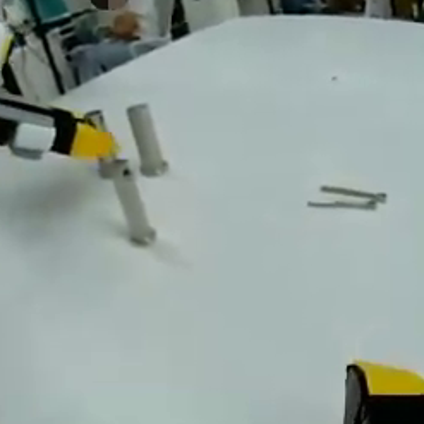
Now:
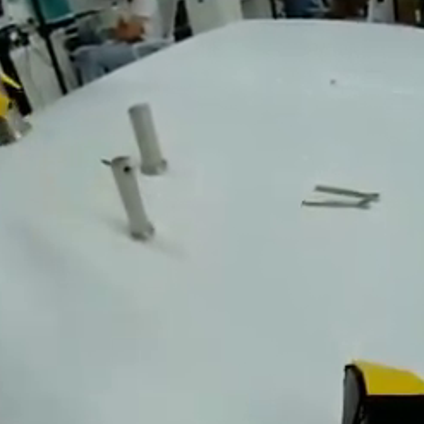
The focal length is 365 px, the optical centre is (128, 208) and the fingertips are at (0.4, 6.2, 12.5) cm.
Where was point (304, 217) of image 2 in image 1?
[309, 218]
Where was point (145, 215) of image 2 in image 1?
[145, 219]
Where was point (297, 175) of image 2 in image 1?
[300, 176]
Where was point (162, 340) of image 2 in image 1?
[164, 350]
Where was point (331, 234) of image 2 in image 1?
[336, 236]
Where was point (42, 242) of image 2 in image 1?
[40, 247]
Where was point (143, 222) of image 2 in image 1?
[143, 226]
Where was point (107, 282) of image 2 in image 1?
[107, 289]
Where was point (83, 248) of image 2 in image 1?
[82, 253]
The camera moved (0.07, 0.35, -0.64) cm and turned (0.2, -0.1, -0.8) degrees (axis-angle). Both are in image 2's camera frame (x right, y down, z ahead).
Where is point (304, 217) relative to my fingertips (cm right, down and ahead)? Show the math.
Match in image 1: (309, 218)
Lens distortion: too large to triangulate
Depth ~ 23.6 cm
Right of the camera ~ 12.4 cm
Down from the camera ~ 0.6 cm
From the fingertips = (right, down, depth) - fingertips = (12.4, 0.6, 23.6) - (0.4, 6.2, 12.5) = (12.0, -5.6, 11.1) cm
Between the fingers? no
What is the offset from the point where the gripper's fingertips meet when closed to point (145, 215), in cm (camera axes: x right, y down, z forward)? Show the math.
Match in image 1: (145, 219)
Lens distortion: small
Corrected for the turn = (145, 219) rotated by (-0.2, 0.1, 0.8) degrees = (145, 221)
Shift in y = 221 - 215 = 6 px, too small to triangulate
Depth ~ 26.0 cm
Right of the camera = (x - centre x) * depth / focal length = (145 - 128) * 26.0 / 365 = 1.2 cm
Down from the camera = (y - centre y) * depth / focal length = (215 - 208) * 26.0 / 365 = 0.5 cm
From the fingertips = (right, down, depth) - fingertips = (1.2, 0.5, 26.0) - (0.4, 6.2, 12.5) = (0.8, -5.7, 13.5) cm
Between the fingers? no
